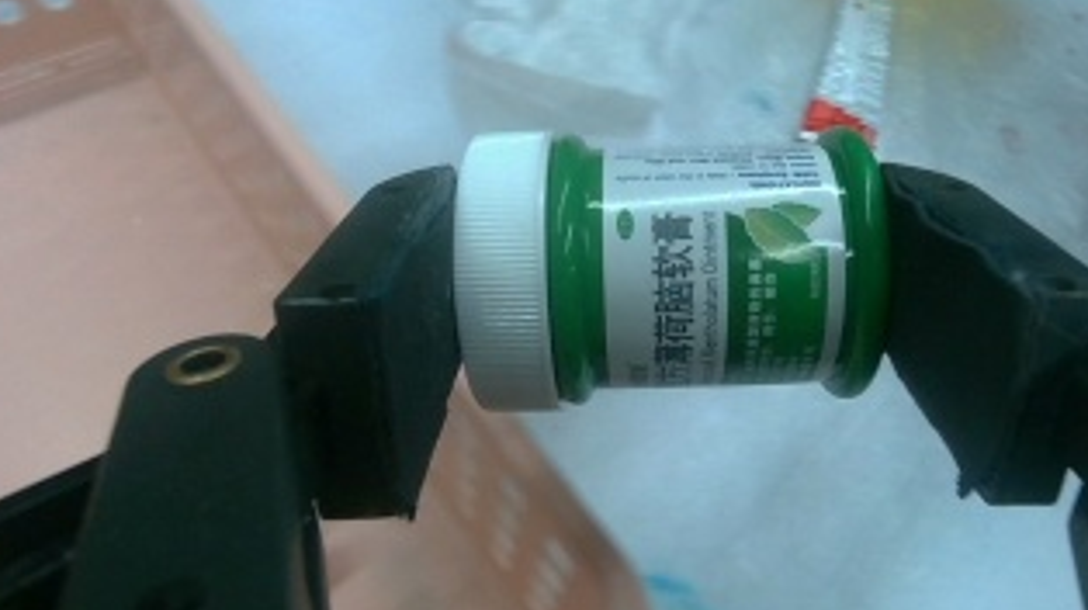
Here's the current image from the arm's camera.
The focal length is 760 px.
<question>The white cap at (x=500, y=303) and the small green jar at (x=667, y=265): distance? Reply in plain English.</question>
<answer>I'd say 2.0 cm.</answer>
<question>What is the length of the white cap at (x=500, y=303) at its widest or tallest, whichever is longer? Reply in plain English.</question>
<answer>Around 3.3 cm, longest side.</answer>
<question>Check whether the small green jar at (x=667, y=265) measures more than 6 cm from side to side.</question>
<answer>nope</answer>
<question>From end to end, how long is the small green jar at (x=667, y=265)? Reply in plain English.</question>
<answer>About 5.1 cm.</answer>
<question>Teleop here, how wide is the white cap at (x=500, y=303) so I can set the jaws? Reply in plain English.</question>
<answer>I'd put it at 1.1 cm.</answer>
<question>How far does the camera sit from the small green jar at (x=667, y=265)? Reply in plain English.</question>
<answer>It's 8.7 cm away.</answer>
